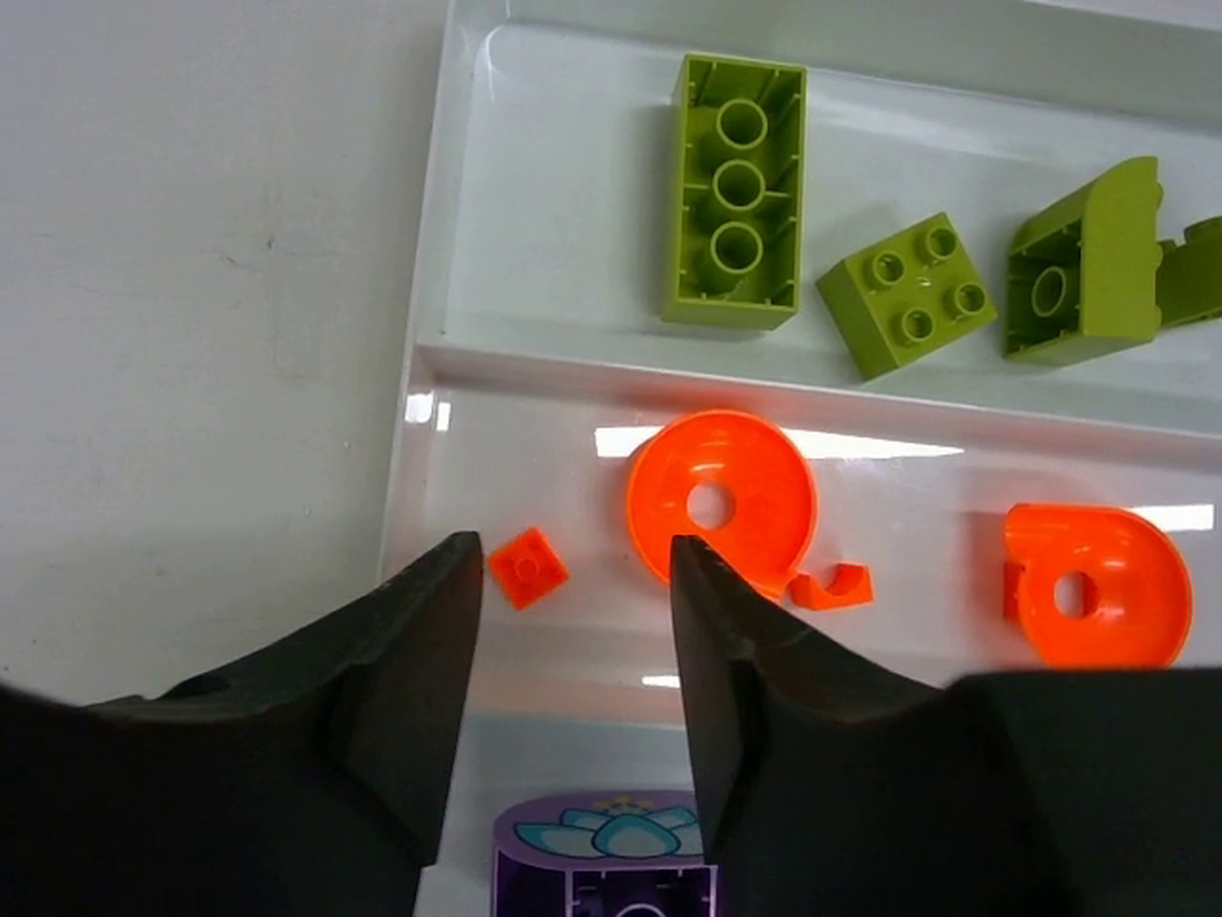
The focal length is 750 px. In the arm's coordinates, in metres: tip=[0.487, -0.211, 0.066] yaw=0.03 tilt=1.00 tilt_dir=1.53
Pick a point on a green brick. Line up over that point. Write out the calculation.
Green brick: at (909, 295)
Where the gripper would land: (574, 551)
Error right in the image ~ 0.085 m
Error up in the image ~ 0.064 m
Image right, in the arm's axes = (cos(yaw), sin(yaw)) = (cos(0.03), sin(0.03)) = (1.000, 0.030)
Image up, in the arm's axes = (-sin(yaw), cos(yaw)) = (-0.030, 1.000)
Move = error right * image right + error up * image up = 0.085 * (1.000, 0.030) + 0.064 * (-0.030, 1.000) = (0.083, 0.067) m
Goal = tip + move = (0.487, -0.211) + (0.083, 0.067) = (0.570, -0.144) m
Length of the move = sqrt(0.083**2 + 0.067**2) = 0.107 m
Lined up before moving (within 0.02 m)? 0.107 >= 0.02, so no
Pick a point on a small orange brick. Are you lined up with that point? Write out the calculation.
Small orange brick: at (524, 564)
Where the gripper would land: (574, 551)
Error right in the image ~ -0.013 m
Error up in the image ~ -0.003 m
Image right, in the arm's axes = (cos(yaw), sin(yaw)) = (cos(0.03), sin(0.03)) = (1.000, 0.030)
Image up, in the arm's axes = (-sin(yaw), cos(yaw)) = (-0.030, 1.000)
Move = error right * image right + error up * image up = -0.013 * (1.000, 0.030) + (-0.003) * (-0.030, 1.000) = (-0.013, -0.003) m
Goal = tip + move = (0.487, -0.211) + (-0.013, -0.003) = (0.474, -0.214) m
Length of the move = sqrt((-0.013)**2 + (-0.003)**2) = 0.013 m
Lined up (within 0.02 m)? 0.013 < 0.02, so yes
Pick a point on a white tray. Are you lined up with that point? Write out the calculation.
White tray: at (974, 109)
Where the gripper would land: (574, 551)
Error right in the image ~ 0.116 m
Error up in the image ~ 0.127 m
Image right, in the arm's axes = (cos(yaw), sin(yaw)) = (cos(0.03), sin(0.03)) = (1.000, 0.030)
Image up, in the arm's axes = (-sin(yaw), cos(yaw)) = (-0.030, 1.000)
Move = error right * image right + error up * image up = 0.116 * (1.000, 0.030) + 0.127 * (-0.030, 1.000) = (0.112, 0.130) m
Goal = tip + move = (0.487, -0.211) + (0.112, 0.130) = (0.599, -0.081) m
Length of the move = sqrt(0.112**2 + 0.130**2) = 0.172 m
Lined up (within 0.02 m)? 0.172 >= 0.02, so no
